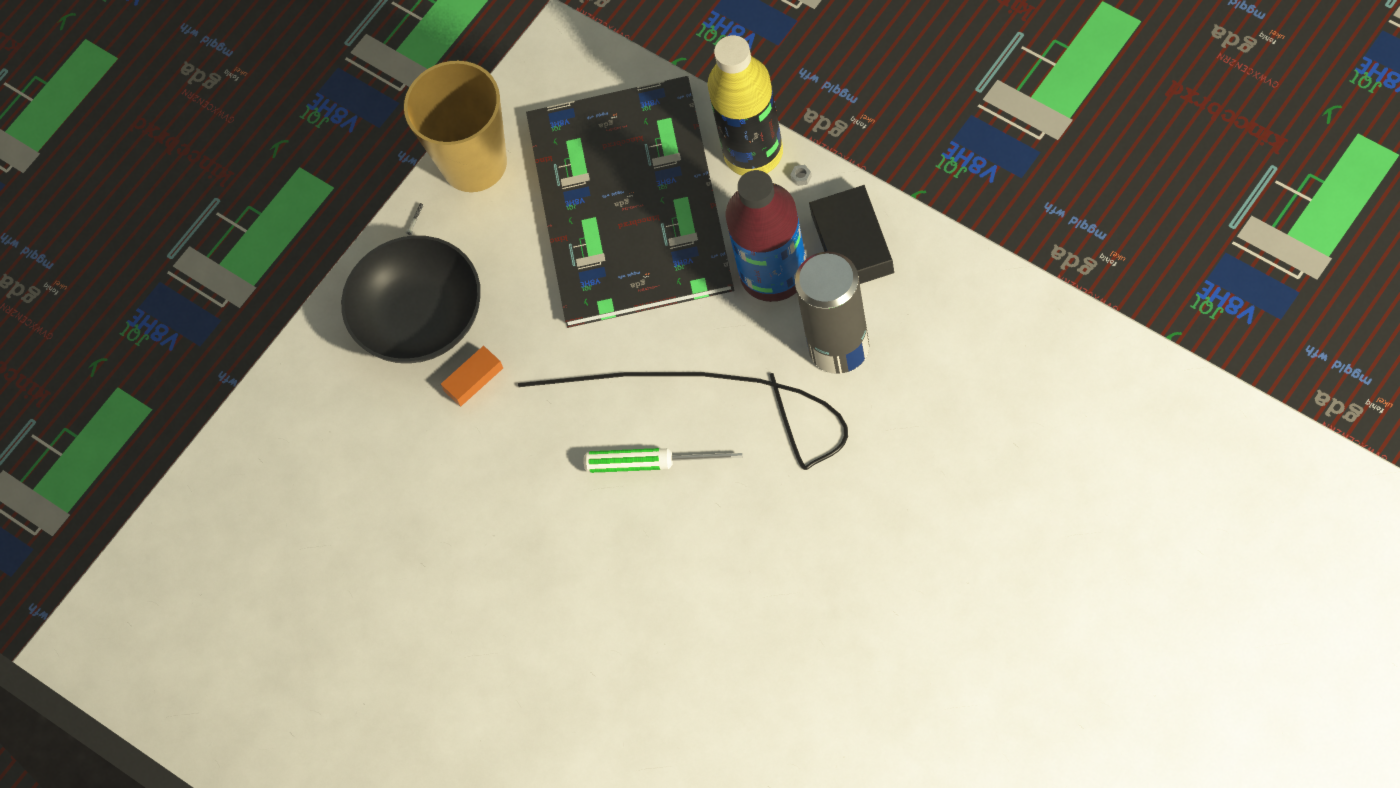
Q: Depth-wise, which is further back, the bottle located at (765,237) or the surface at (812,132)?
A: The surface at (812,132).
Q: Depth-wise, which is further back, the surface at (394,125) or the surface at (728,282)?
A: The surface at (394,125).
Q: What's the range from the camera to the can located at (832,312)?
A: 2.66 m.
Q: I'd like the distance from the camera to the nut located at (801,170).
A: 2.86 m.
Q: the depth at the surface at (596,270)?
A: 2.83 m.
Q: How far into the scene is the surface at (460,185), counting from the camera?
A: 2.89 m.
